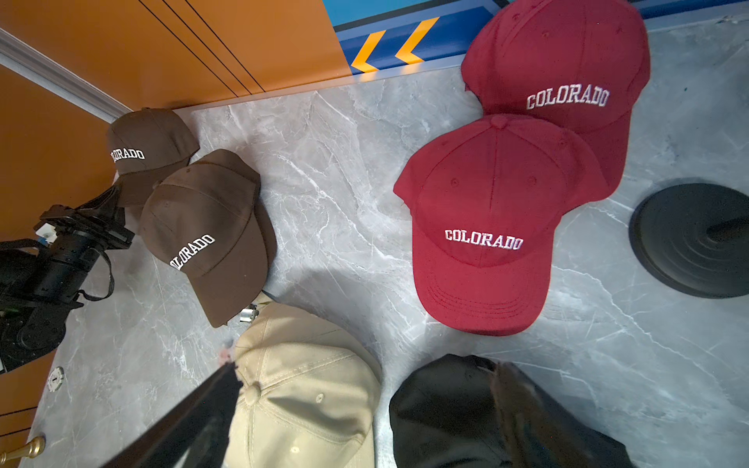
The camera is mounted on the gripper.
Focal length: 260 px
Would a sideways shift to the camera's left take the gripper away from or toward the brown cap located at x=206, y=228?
Toward.

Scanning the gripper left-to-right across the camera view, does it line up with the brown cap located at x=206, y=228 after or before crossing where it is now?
Before.

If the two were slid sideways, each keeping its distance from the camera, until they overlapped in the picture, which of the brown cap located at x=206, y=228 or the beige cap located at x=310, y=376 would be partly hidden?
The brown cap.

